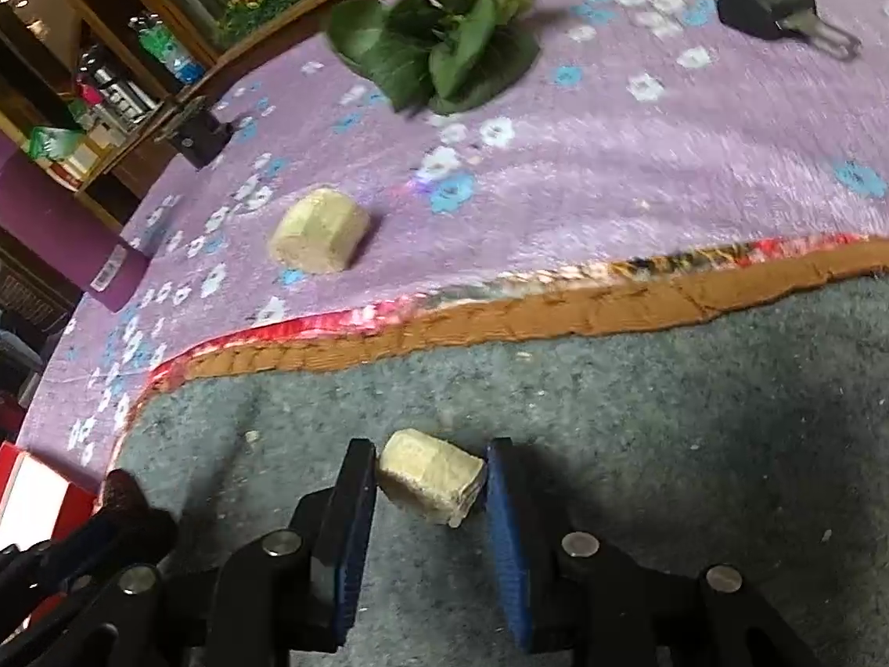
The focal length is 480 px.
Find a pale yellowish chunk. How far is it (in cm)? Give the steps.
Pixel: (432, 477)
Edges: (413, 507), (446, 441)
Size in pixels = √((446 − 413)² + (507 − 441)²) = 74 px
Physical size ≈ 1.9 cm
Depth = focal length × physical size / size in pixels = 480 × 1.9 / 74 = 12.3 cm
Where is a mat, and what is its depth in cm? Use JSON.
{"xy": [745, 444], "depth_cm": 9.9}
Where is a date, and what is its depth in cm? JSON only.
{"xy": [124, 488], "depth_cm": 15.9}
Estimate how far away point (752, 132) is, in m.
0.15
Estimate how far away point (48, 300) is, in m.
2.97
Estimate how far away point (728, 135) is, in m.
0.15
